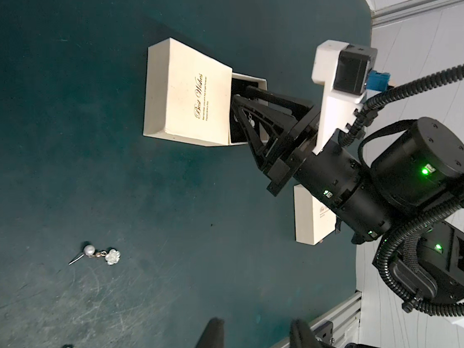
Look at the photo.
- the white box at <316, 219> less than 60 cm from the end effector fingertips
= yep
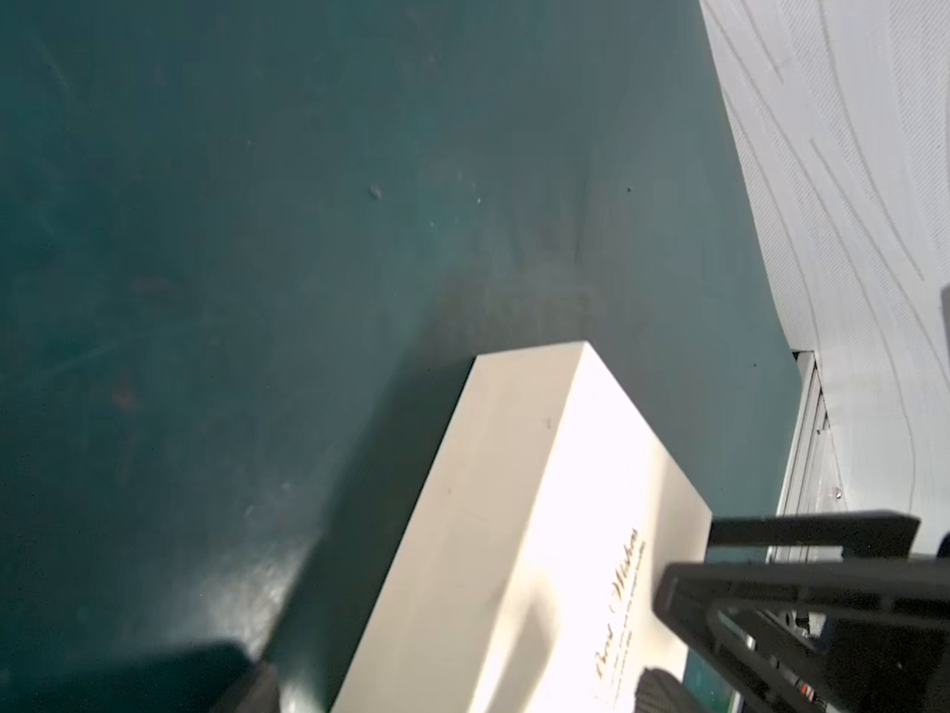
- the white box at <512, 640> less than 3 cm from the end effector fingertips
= yep
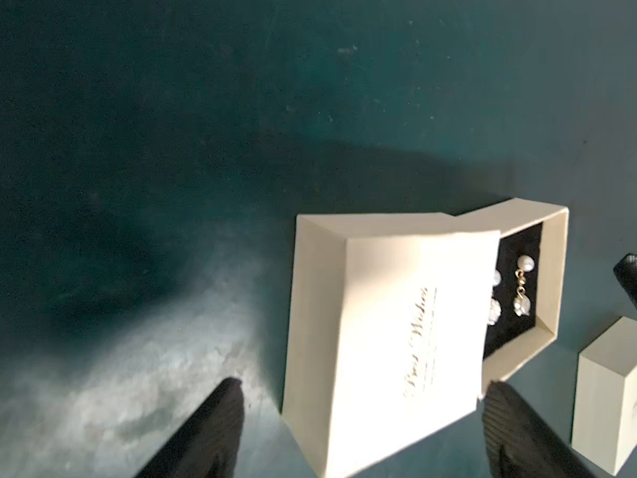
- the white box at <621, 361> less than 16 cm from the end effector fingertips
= nope
